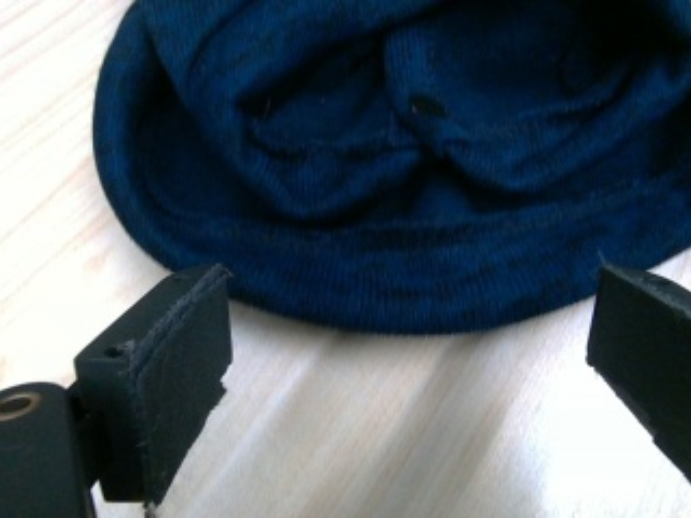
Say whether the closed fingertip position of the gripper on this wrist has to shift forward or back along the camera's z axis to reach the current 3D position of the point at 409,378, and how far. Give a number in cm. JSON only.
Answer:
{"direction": "forward", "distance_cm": 2.3}

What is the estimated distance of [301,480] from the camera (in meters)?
0.127

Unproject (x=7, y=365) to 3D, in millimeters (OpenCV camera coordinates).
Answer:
(-100, 32, 143)

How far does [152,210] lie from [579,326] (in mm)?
130

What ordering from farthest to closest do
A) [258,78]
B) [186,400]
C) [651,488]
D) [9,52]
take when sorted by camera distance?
[9,52], [258,78], [651,488], [186,400]

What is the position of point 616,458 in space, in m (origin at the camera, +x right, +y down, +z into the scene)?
(0.075, 0.055, 0.125)

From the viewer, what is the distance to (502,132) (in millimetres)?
143

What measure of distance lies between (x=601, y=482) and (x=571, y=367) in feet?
0.102

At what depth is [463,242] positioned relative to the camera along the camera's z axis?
133 mm

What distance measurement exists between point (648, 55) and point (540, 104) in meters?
0.038

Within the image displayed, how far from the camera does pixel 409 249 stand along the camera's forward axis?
13.2cm

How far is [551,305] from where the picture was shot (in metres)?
0.130

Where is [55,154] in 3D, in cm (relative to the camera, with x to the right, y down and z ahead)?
(-10.3, -3.7, 17.1)

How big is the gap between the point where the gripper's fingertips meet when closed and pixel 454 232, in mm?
30

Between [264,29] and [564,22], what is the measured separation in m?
0.100

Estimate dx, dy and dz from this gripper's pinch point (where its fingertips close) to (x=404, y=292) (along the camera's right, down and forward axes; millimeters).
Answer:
(1, 2, 16)

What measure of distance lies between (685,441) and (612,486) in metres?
0.066

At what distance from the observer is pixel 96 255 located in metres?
0.155

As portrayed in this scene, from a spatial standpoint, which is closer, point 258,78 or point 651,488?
point 651,488

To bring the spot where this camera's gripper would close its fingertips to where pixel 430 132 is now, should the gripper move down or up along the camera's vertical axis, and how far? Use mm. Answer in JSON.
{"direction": "up", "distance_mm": 45}

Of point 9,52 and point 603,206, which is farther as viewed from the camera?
point 9,52

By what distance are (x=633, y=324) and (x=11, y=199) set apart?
0.614 feet

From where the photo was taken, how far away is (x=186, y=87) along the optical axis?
14.5 cm

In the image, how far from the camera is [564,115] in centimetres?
14.4

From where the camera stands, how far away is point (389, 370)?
0.450 ft

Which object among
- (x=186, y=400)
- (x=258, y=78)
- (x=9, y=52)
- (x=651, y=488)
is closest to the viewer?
(x=186, y=400)
